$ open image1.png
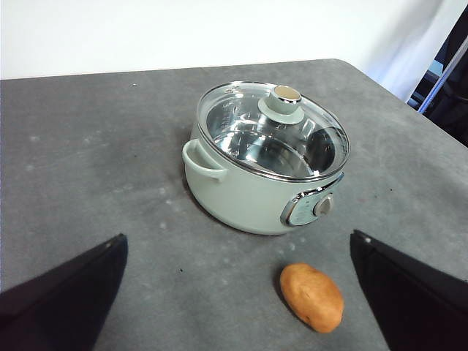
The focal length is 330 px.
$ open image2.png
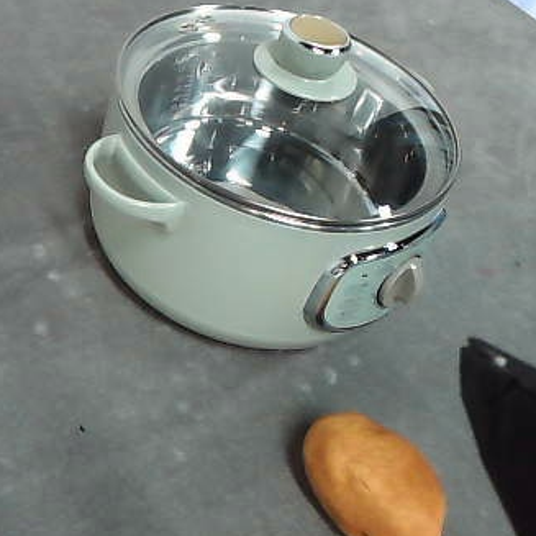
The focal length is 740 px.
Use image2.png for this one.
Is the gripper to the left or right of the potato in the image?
left
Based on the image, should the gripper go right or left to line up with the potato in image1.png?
right
